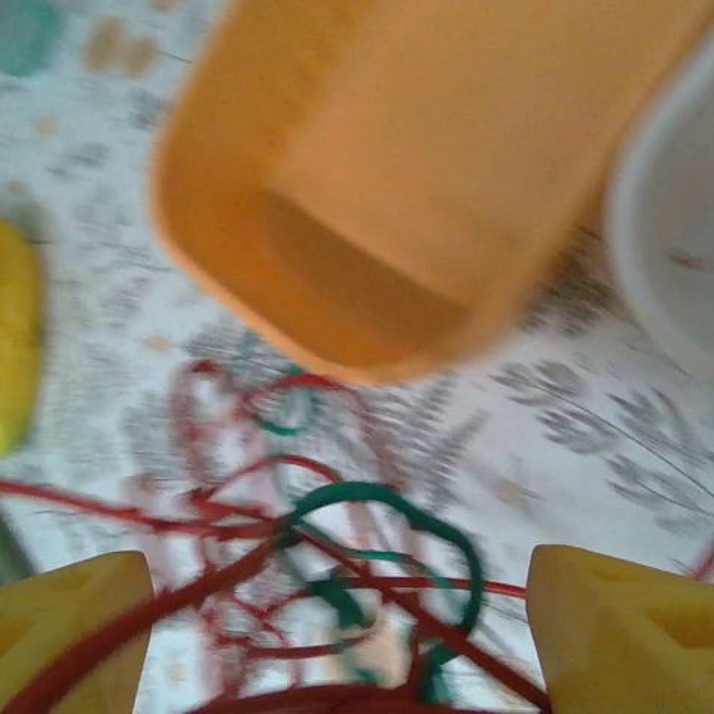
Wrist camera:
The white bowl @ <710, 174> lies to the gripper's right.
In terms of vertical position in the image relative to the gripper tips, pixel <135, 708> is further down.
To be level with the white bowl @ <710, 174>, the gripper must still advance 0.121 metres.
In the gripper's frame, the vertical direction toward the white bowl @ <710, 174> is up.
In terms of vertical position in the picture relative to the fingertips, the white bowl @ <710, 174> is further up.
